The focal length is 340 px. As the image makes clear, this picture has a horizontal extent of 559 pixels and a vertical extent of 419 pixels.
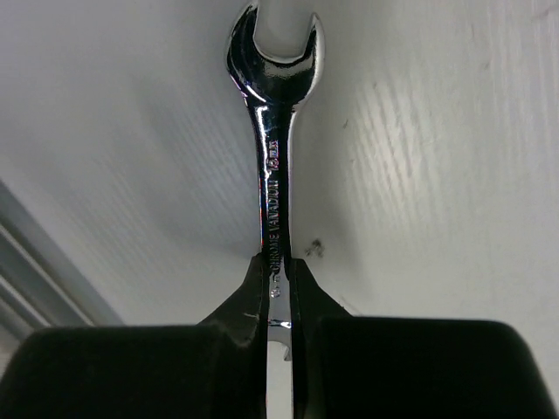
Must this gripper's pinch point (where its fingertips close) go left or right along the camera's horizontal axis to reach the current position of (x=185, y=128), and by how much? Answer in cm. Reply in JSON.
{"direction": "left", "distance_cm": 3.4}

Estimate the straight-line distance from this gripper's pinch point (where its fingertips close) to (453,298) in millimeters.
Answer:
82

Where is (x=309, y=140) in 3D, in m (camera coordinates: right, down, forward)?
(0.009, -0.026, 0.125)

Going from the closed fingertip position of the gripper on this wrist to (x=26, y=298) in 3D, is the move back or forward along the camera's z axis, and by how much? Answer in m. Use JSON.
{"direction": "forward", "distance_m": 0.038}

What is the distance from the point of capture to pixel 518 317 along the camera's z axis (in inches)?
6.30

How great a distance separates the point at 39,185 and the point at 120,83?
62 millimetres

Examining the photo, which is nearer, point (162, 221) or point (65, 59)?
point (65, 59)

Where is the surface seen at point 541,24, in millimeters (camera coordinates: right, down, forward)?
(77, -56, 102)

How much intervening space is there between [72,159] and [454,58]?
145 mm

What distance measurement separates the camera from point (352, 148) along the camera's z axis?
12.6 centimetres

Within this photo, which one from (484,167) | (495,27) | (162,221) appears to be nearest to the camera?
(495,27)

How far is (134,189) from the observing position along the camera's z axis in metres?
0.14

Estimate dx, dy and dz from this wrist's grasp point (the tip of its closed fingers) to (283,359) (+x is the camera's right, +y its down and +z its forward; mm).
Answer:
(2, 57, 37)

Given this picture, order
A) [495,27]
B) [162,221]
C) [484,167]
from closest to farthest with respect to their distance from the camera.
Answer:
[495,27]
[484,167]
[162,221]

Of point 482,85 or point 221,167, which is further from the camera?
point 221,167

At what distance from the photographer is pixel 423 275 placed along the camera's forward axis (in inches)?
5.97

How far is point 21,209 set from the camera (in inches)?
6.04

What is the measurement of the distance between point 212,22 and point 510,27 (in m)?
0.09

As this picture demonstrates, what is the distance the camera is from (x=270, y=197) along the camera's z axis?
0.420 feet

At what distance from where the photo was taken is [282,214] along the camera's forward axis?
0.13m

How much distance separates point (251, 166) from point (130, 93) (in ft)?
0.16

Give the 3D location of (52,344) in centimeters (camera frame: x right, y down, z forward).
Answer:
(-2.3, 1.3, 3.4)

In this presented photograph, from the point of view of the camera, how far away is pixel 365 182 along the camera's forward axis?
0.13m

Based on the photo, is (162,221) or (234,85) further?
(162,221)

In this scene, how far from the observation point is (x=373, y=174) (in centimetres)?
13.0

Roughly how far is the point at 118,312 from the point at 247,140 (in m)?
0.12

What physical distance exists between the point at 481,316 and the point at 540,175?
7.3 centimetres
